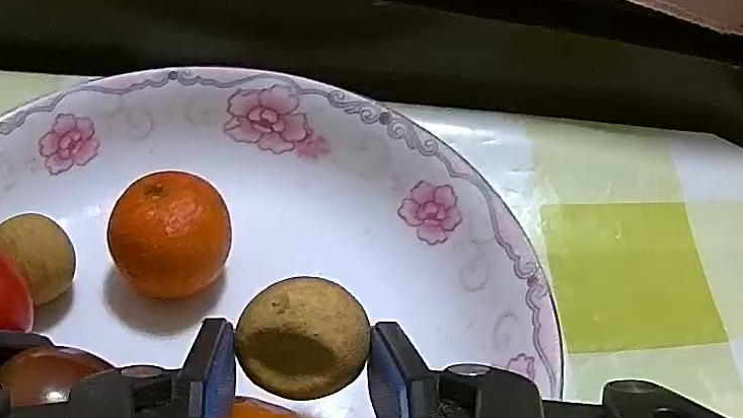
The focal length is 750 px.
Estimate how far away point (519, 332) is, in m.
0.177
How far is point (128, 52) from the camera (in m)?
0.272
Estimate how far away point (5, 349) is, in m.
0.152
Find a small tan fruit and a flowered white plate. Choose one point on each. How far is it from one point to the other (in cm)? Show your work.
Small tan fruit: at (36, 245), depth ≈ 19.1 cm
Flowered white plate: at (336, 190), depth ≈ 22.8 cm
Offset across the image ≈ 8.2 cm
Depth offset = 22.8 - 19.1 = 3.7 cm
Straight-line distance = sqrt(offset across the image^2 + depth offset^2) = sqrt(8.2^2 + 3.7^2) = 9.0 cm
